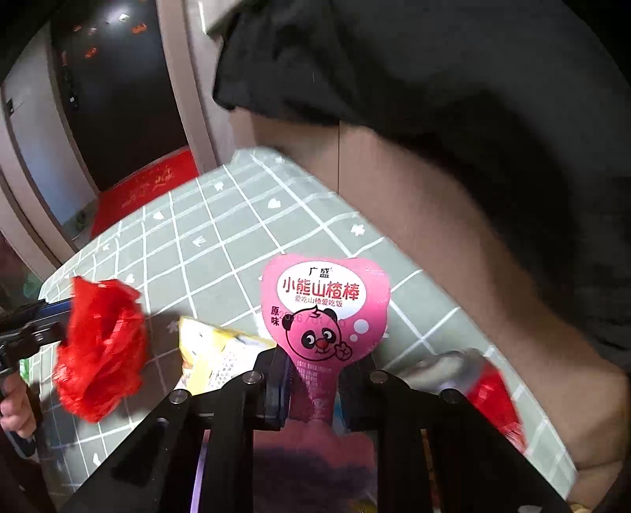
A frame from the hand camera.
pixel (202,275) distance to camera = 9in
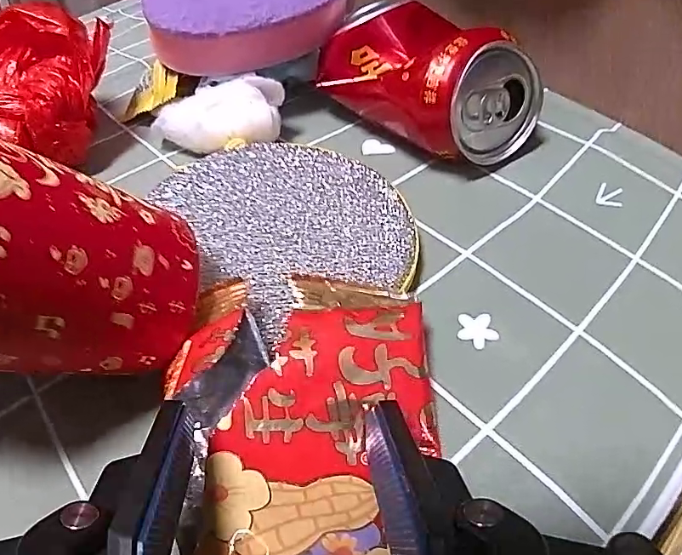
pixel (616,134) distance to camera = 9in
